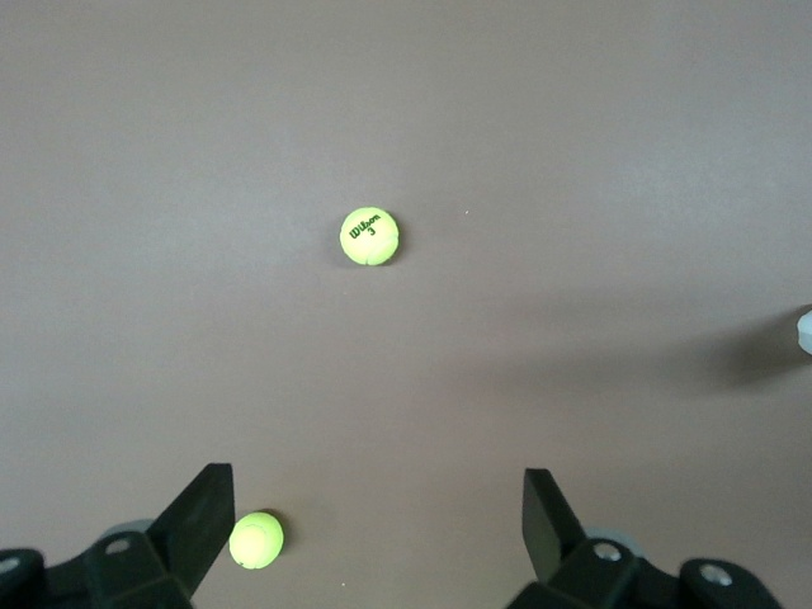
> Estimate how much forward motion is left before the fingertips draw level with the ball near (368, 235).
16.0 inches.
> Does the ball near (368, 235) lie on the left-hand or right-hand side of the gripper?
Left.
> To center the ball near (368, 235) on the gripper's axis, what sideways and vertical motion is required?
Left: 1.5 inches, up: 4.4 inches.
